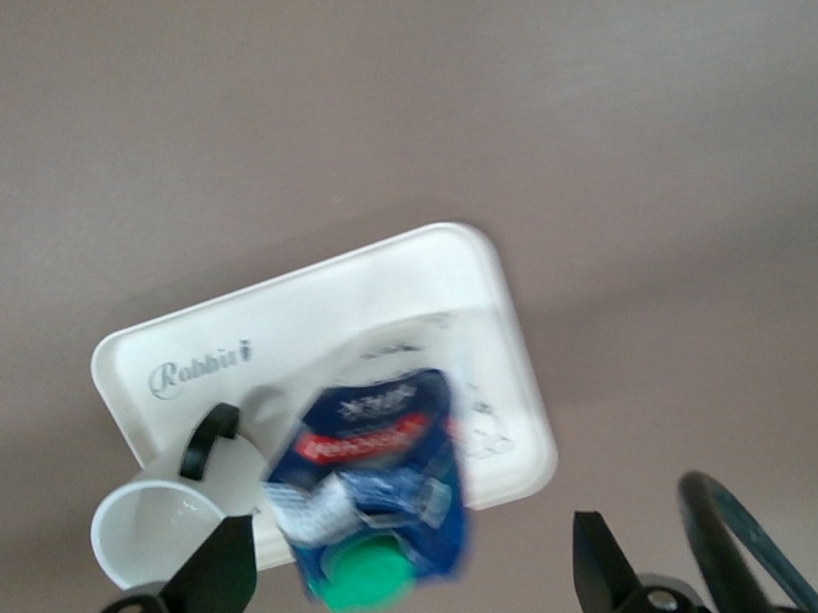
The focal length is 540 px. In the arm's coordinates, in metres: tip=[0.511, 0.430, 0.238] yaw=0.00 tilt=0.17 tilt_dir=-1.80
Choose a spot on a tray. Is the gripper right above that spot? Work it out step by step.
Tray: at (420, 301)
Going straight down, the gripper lands at: (442, 320)
Gap right in the picture ≈ -0.016 m
Gap up in the picture ≈ 0.014 m
Picture right, in the arm's axes = (cos(yaw), sin(yaw)) = (cos(0.00), sin(0.00)) = (1.000, 0.000)
Picture up, in the arm's axes = (-sin(yaw), cos(yaw)) = (0.000, 1.000)
Move = gap right × picture right + gap up × picture up = -0.016 × (1.000, 0.000) + 0.014 × (0.000, 1.000) = (-0.016, 0.014) m
New position = tip + move = (0.511, 0.430) + (-0.016, 0.014) = (0.495, 0.444) m
Length of the move = √((-0.016)² + 0.014²) = 0.021 m
Lined up (within 0.02 m)? 0.021 ≥ 0.02, so no
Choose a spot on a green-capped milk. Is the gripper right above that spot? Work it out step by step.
Green-capped milk: at (371, 477)
Going straight down, the gripper lands at: (442, 320)
Gap right in the picture ≈ -0.022 m
Gap up in the picture ≈ -0.014 m
Picture right, in the arm's axes = (cos(yaw), sin(yaw)) = (cos(0.00), sin(0.00)) = (1.000, 0.000)
Picture up, in the arm's axes = (-sin(yaw), cos(yaw)) = (0.000, 1.000)
Move = gap right × picture right + gap up × picture up = -0.022 × (1.000, 0.000) + (-0.014) × (0.000, 1.000) = (-0.022, -0.014) m
New position = tip + move = (0.511, 0.430) + (-0.022, -0.014) = (0.489, 0.416) m
Length of the move = √((-0.022)² + (-0.014)²) = 0.026 m
Lined up (within 0.02 m)? 0.026 ≥ 0.02, so no
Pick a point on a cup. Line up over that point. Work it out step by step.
Cup: at (145, 532)
Going straight down, the gripper lands at: (442, 320)
Gap right in the picture ≈ -0.208 m
Gap up in the picture ≈ -0.138 m
Picture right, in the arm's axes = (cos(yaw), sin(yaw)) = (cos(0.00), sin(0.00)) = (1.000, 0.000)
Picture up, in the arm's axes = (-sin(yaw), cos(yaw)) = (0.000, 1.000)
Move = gap right × picture right + gap up × picture up = -0.208 × (1.000, 0.000) + (-0.138) × (0.000, 1.000) = (-0.208, -0.138) m
New position = tip + move = (0.511, 0.430) + (-0.208, -0.138) = (0.303, 0.292) m
Length of the move = √((-0.208)² + (-0.138)²) = 0.250 m
Lined up to begin with (within 0.02 m)? 0.250 ≥ 0.02, so no
